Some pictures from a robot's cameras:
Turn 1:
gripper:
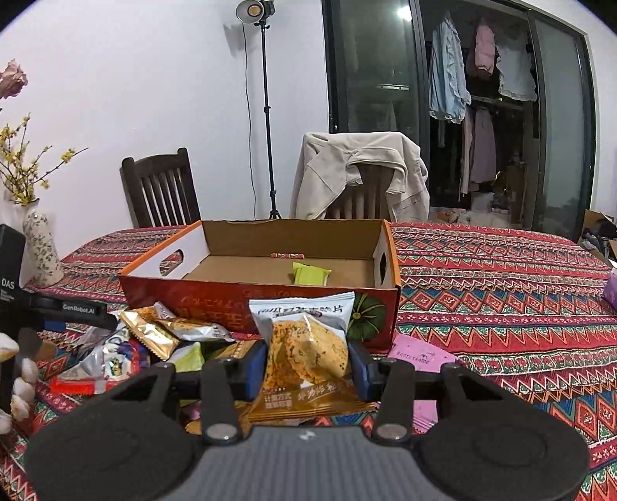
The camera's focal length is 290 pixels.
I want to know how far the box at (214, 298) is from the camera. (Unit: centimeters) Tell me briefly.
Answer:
27.7 cm or so.
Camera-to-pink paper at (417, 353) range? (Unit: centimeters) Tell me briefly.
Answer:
22.8 cm from the camera.
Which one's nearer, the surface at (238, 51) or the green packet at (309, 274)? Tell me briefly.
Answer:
The green packet at (309, 274), by the look of it.
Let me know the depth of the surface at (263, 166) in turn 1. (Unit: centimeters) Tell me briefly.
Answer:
180.5 cm, roughly.
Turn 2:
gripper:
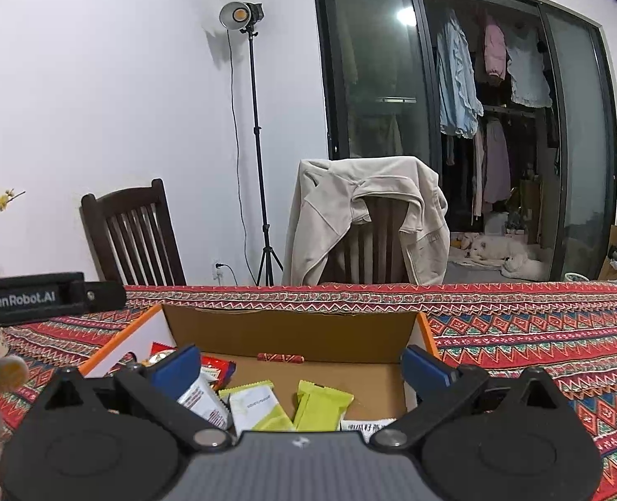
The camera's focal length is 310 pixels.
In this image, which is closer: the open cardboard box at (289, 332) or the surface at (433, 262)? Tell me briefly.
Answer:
Going with the open cardboard box at (289, 332).
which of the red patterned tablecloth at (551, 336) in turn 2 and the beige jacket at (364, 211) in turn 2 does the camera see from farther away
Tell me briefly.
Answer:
My answer is the beige jacket.
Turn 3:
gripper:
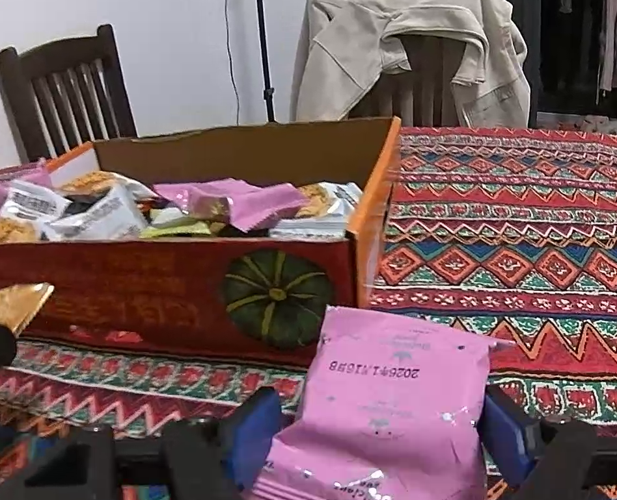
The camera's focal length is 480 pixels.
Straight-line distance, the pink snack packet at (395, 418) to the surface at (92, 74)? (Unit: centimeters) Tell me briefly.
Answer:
~121.1 cm
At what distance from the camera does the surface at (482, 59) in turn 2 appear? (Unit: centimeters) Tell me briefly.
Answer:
The surface at (482, 59) in turn 2 sits about 189.0 cm away.
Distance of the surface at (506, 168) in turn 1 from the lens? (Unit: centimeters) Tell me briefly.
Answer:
297.5 cm or so.
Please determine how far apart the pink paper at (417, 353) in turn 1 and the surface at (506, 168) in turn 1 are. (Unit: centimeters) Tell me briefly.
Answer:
Roughly 386.4 cm in a straight line.
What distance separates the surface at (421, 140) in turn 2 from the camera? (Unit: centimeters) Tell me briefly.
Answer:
I'd estimate 172.7 cm.
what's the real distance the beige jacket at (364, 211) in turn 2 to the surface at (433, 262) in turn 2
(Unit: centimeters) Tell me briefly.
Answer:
The distance is about 29.9 cm.
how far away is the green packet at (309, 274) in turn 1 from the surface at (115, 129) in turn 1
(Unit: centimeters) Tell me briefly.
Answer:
Just about 87.1 cm.
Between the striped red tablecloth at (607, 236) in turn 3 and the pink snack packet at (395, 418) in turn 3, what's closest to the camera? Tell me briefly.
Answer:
The nearer one is the pink snack packet.
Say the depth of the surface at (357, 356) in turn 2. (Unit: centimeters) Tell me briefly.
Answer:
33.5 cm.
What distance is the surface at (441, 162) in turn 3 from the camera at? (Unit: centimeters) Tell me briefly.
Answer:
Approximately 48.1 cm.
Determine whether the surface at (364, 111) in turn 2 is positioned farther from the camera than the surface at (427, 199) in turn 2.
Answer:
yes
